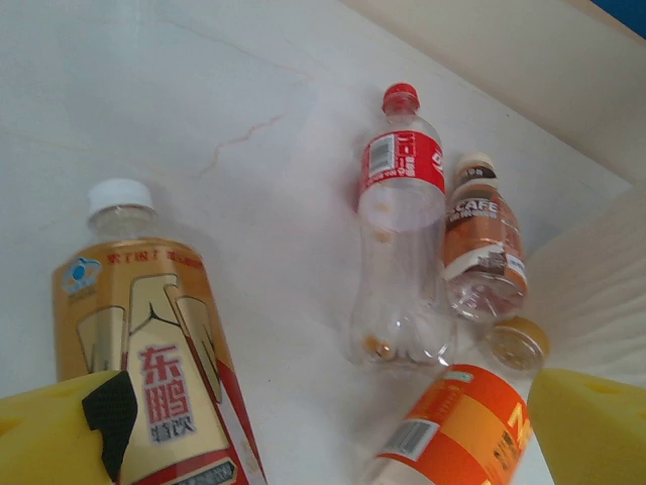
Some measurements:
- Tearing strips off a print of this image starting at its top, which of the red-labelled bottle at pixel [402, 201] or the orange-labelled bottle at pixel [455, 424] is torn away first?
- The red-labelled bottle.
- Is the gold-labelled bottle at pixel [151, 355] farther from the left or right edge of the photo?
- Right.
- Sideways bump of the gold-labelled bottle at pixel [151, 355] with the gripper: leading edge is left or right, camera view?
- Left.
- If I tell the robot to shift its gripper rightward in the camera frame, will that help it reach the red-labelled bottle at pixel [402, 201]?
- Yes.
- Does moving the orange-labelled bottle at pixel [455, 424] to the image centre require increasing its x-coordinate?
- No.
